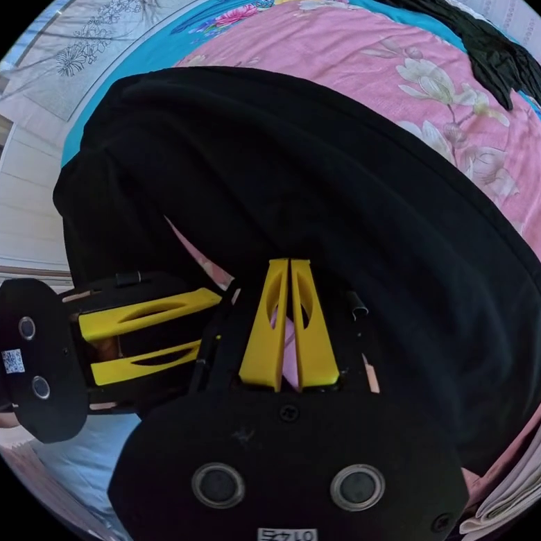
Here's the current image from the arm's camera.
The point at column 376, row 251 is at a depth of 6.4 inches.
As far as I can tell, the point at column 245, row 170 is 7.2 inches from the camera.
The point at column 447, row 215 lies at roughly 5.7 inches from the camera.
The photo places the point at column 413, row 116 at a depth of 6.1 inches.
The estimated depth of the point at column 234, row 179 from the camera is 7.2 inches.
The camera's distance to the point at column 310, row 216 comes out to 6.9 inches.
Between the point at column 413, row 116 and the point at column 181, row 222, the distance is 12.5 inches.
